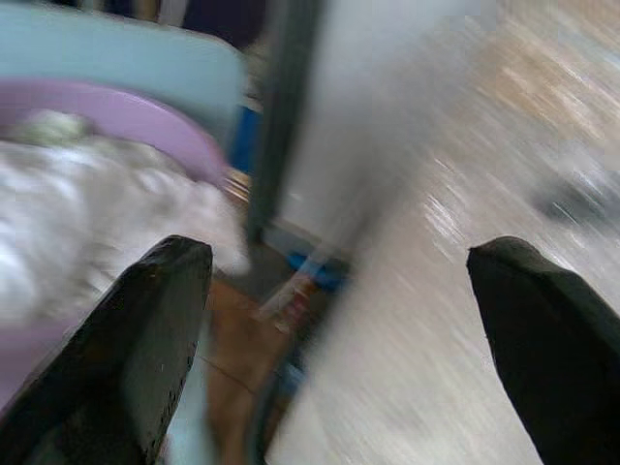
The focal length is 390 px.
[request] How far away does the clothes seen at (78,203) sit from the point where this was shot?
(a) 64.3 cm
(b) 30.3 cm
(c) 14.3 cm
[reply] (b)
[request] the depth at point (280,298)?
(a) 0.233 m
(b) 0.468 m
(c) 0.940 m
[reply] (c)
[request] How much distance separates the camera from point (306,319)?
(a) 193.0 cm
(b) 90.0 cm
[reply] (b)
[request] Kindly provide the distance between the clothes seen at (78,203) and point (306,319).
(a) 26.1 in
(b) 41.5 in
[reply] (a)
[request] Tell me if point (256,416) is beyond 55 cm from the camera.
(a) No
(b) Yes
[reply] (b)
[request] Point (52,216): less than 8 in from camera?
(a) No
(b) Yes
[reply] (a)
